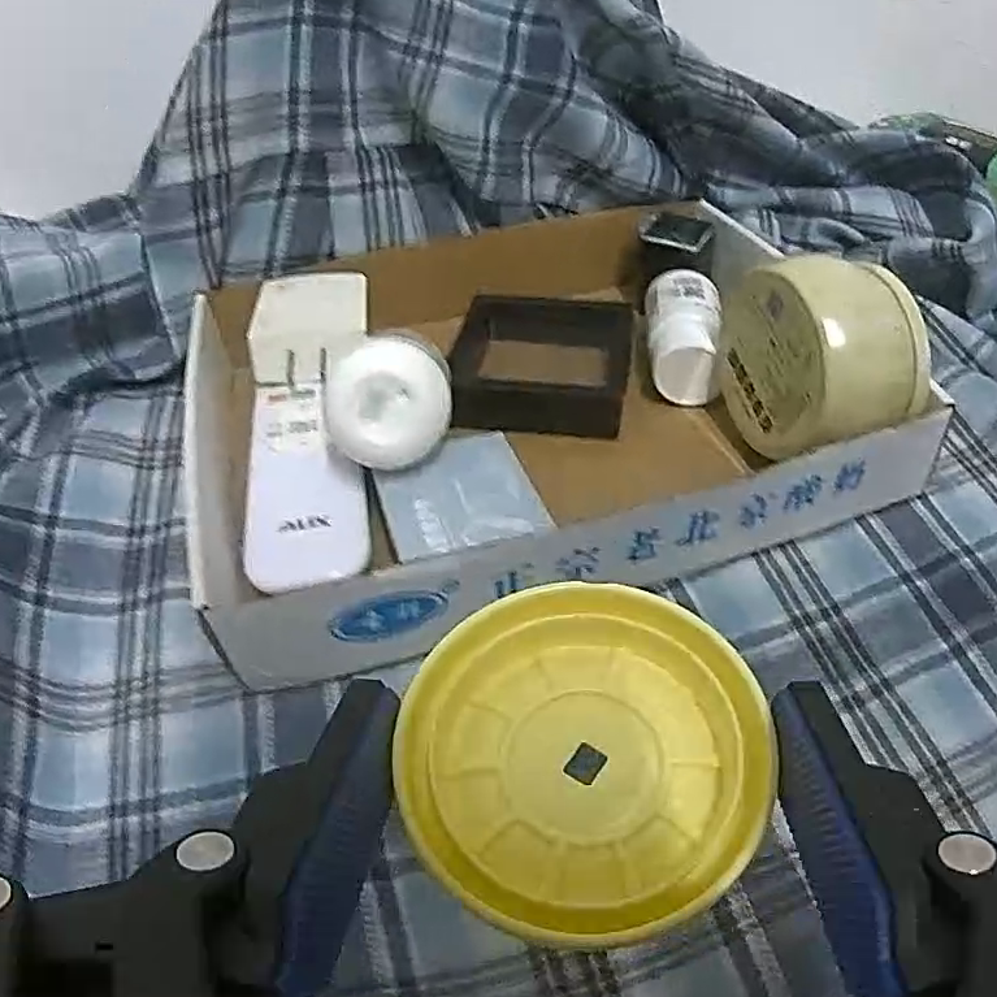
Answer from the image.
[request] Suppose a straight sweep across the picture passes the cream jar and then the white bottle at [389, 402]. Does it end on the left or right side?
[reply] left
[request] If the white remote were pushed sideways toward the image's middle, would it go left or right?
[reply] right
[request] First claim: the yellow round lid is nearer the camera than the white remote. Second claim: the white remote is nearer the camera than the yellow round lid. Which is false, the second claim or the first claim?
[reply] the second claim
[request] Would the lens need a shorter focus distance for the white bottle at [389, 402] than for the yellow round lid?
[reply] no
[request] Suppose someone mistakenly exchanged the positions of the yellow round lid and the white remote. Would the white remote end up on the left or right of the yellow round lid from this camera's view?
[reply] right
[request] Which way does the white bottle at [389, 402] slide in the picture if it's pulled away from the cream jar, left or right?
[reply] left
